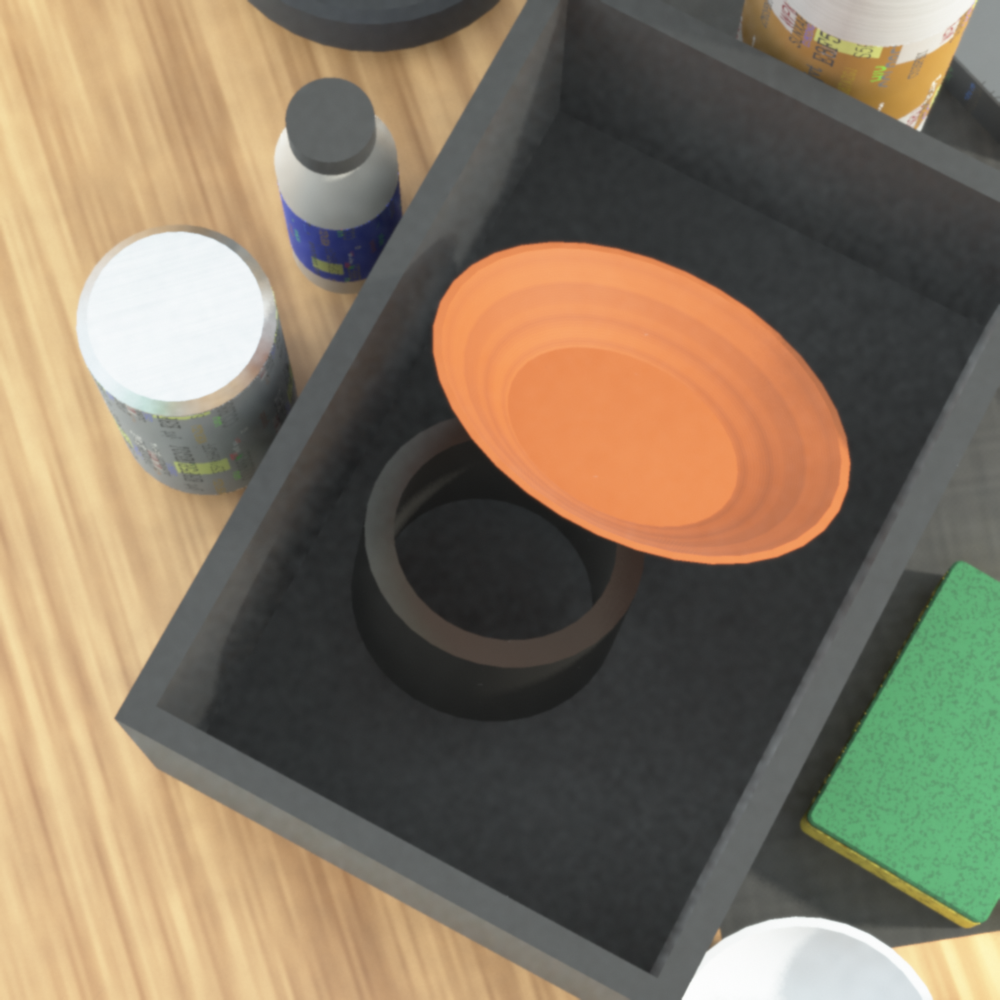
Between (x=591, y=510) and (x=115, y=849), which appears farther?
(x=115, y=849)

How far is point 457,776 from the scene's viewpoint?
99.8 cm

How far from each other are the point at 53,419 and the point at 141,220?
0.274 feet

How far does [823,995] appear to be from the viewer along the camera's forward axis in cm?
98.0

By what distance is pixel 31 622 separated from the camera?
1013 mm

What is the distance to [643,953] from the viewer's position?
98.5 centimetres

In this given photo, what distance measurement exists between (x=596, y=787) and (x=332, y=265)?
8.33 inches

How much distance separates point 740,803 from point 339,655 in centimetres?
15.6

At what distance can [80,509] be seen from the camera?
1023mm

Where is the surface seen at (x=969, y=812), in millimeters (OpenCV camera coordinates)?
(164, 109, 972)

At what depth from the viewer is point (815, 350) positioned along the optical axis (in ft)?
3.40

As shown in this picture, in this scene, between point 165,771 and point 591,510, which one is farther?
point 165,771

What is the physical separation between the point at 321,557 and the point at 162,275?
0.478 ft

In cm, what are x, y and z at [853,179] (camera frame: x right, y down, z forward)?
(12.4, -11.2, 97.2)

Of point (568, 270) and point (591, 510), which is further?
point (568, 270)

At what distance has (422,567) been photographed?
101.6 cm

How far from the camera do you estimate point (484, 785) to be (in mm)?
998
